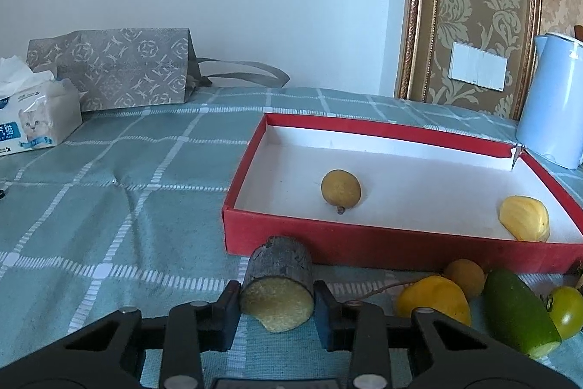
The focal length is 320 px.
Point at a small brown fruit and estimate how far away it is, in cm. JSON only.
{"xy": [340, 188], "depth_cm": 23.1}
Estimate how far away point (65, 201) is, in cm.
23.9
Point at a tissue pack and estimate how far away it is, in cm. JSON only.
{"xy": [36, 118], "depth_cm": 31.0}
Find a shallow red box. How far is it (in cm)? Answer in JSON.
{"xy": [421, 178], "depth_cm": 29.5}
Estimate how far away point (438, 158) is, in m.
0.333
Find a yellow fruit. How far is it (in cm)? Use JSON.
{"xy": [434, 291], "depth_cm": 14.4}
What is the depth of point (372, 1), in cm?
62.2
